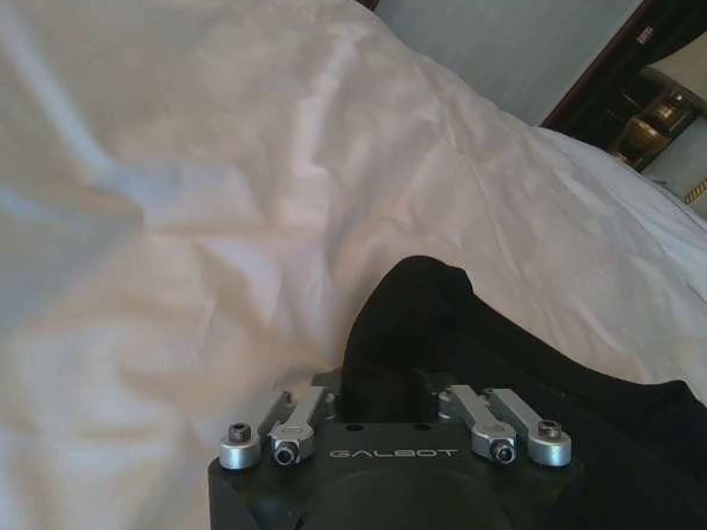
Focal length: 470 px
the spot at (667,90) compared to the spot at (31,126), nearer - The spot at (31,126).
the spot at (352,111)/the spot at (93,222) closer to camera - The spot at (93,222).
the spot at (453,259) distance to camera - 0.346 m.
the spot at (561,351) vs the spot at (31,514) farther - The spot at (561,351).
